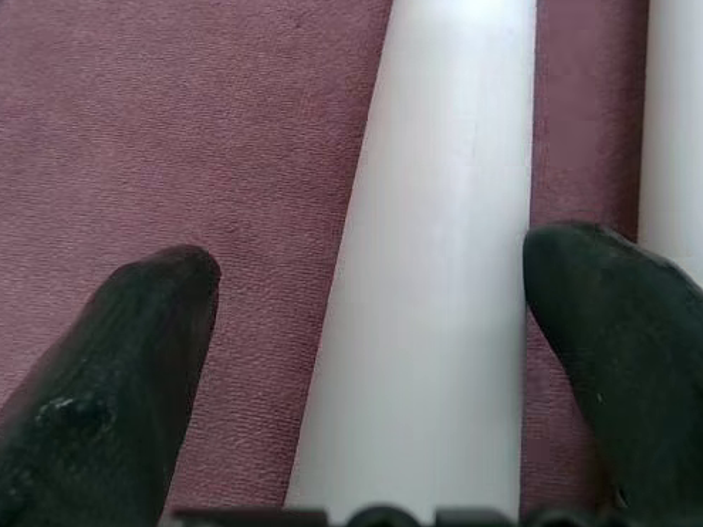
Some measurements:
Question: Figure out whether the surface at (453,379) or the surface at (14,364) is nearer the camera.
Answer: Closer: the surface at (453,379)

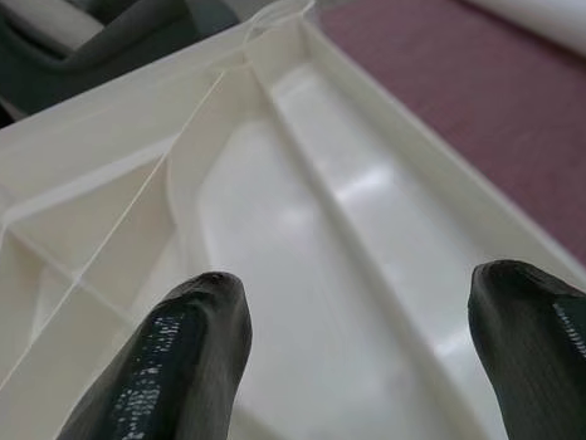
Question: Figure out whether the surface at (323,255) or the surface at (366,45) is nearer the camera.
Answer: Closer: the surface at (323,255)

